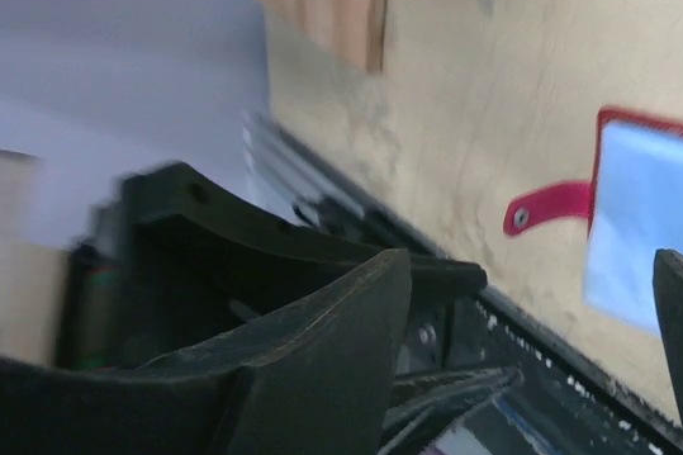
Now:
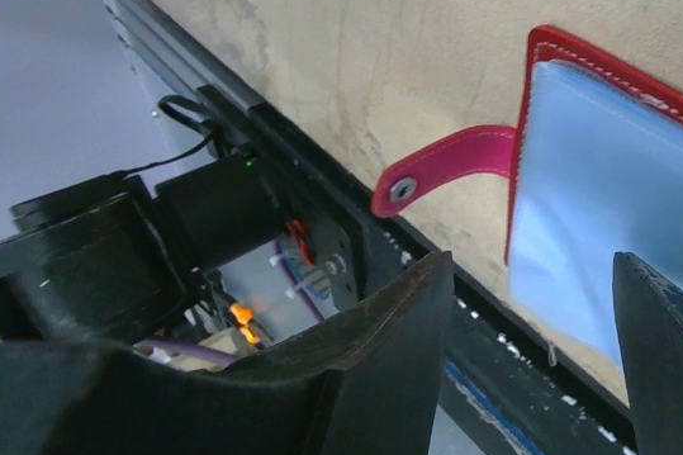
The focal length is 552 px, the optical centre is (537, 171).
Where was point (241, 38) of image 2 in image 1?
[373, 157]
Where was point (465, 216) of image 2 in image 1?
[550, 271]
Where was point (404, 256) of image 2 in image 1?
[491, 321]
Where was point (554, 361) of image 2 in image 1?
[613, 392]
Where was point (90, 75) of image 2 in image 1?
hidden
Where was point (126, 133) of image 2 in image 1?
hidden
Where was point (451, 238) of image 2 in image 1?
[535, 301]
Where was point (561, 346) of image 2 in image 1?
[620, 376]
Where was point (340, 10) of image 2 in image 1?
[471, 134]
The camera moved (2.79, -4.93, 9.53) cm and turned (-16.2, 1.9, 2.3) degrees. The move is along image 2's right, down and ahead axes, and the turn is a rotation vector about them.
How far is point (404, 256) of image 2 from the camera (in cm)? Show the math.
Match in image 1: (491, 321)
Lens distortion: small
Without the rotation = (491, 321) rotated by (16.2, -1.9, -2.3) degrees = (477, 164)
Parallax in y = 164 − 256 = -92 px
Pixels from centre = 164 − 171 = -7 px
Depth = (focal length × move down − pixels from centre × move ahead) ÷ parallax = (552 × (-4.93) − (-7) × 9.53) ÷ (-92) = (-2721.36 − (-66.71)) ÷ (-92) = -2654.65 ÷ (-92) = 28.9 cm
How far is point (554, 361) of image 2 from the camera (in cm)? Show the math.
Match in image 1: (613, 392)
Lens distortion: small
Without the rotation = (613, 392) rotated by (16.2, -1.9, -2.3) degrees = (595, 222)
Parallax in y = 222 − 361 = -139 px
Pixels from centre = 222 − 171 = 51 px
Depth = (focal length × move down − pixels from centre × move ahead) ÷ parallax = (552 × (-4.93) − 51 × 9.53) ÷ (-139) = (-2721.36 − 486.03) ÷ (-139) = -3207.39 ÷ (-139) = 23.1 cm
